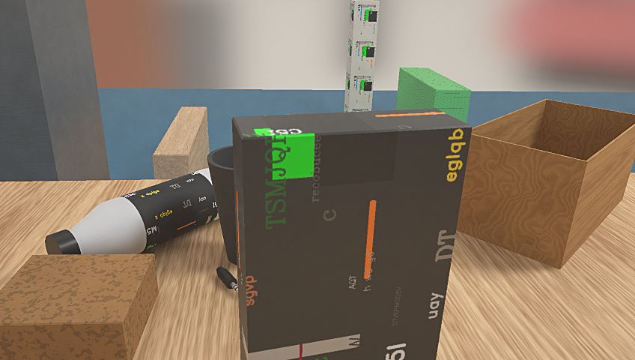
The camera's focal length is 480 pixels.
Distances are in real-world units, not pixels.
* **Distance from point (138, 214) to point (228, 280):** 96 millimeters
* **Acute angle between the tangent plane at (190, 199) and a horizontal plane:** 56°
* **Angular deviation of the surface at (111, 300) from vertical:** 90°
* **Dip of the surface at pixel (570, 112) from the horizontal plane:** 90°
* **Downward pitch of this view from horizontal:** 22°
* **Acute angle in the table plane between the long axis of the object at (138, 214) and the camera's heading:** 38°
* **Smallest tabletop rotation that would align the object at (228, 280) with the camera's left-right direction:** 55°
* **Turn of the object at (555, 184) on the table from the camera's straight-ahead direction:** 42°
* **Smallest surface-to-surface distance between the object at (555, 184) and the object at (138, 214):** 219 millimeters
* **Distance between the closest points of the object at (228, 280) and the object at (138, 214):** 62 millimeters
